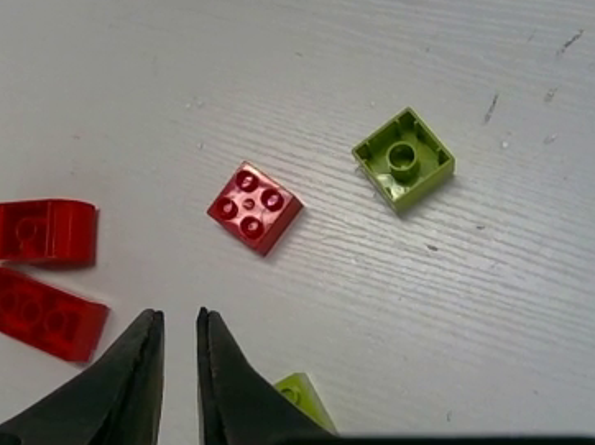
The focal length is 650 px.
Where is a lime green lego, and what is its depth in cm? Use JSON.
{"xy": [401, 155], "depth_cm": 29.2}
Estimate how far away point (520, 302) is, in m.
0.273
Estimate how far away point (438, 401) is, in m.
0.278
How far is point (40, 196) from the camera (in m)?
0.369
